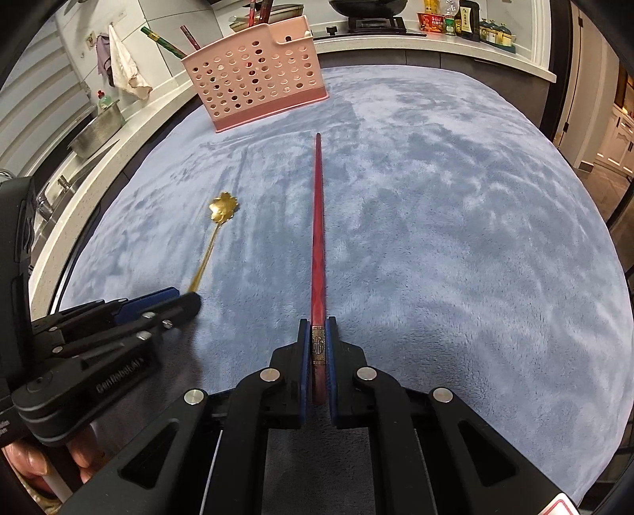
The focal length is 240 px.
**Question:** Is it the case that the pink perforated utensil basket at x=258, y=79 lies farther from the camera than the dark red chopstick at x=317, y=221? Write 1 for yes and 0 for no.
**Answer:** 1

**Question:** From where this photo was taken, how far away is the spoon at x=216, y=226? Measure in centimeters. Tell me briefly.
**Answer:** It's 19.8cm away.

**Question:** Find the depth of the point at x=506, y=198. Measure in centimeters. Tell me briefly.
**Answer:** The point at x=506, y=198 sits about 14.5cm away.

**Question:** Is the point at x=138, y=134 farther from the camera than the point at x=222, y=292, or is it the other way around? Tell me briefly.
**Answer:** That would be the point at x=138, y=134.

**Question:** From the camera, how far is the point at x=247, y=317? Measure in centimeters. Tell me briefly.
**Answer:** It's roughly 14.6cm from the lens.

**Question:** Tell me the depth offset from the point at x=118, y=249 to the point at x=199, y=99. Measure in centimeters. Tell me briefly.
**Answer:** Roughly 38.8cm farther from the camera.

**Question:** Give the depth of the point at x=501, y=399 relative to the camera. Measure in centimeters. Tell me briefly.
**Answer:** Somewhere near 8.6cm.

